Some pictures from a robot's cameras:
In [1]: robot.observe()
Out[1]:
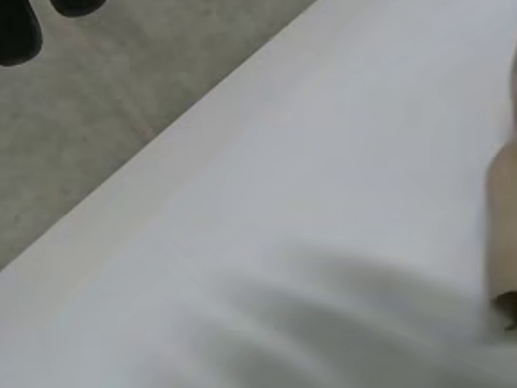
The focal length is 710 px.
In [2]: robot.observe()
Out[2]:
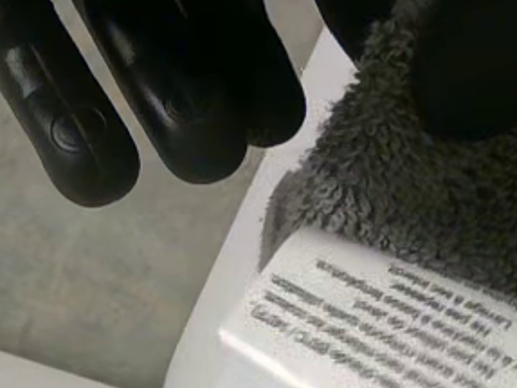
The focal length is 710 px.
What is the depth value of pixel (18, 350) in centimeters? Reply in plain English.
66.3 cm, roughly.
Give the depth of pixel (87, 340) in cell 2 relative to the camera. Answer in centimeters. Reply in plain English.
Roughly 67.4 cm.
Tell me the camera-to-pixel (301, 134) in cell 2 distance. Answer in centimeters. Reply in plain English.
Pixel (301, 134) in cell 2 sits about 57.4 cm away.
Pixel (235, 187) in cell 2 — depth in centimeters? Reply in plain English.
66.5 cm.
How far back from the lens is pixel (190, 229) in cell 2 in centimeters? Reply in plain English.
It's 66.7 cm away.
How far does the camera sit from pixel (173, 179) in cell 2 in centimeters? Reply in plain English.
Looks like 65.3 cm.
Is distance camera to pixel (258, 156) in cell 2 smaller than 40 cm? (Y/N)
N
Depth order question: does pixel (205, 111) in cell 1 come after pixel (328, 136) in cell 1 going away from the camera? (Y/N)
Y
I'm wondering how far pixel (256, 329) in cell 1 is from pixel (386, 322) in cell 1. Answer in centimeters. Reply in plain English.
I'd say 5.8 cm.
